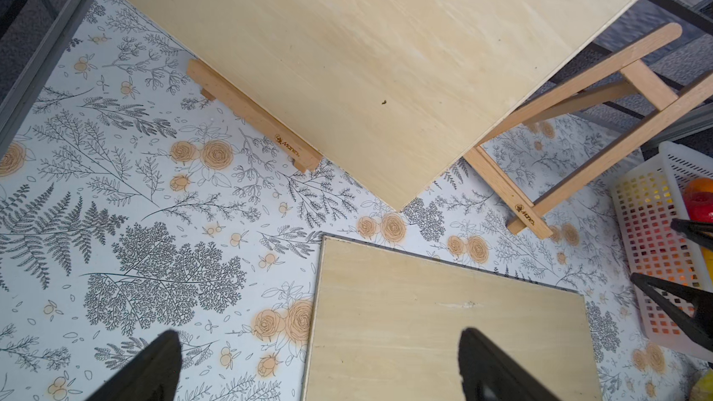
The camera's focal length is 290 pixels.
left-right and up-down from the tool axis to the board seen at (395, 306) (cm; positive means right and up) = 10.2, -21.7
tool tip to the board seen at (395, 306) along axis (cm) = 19.8
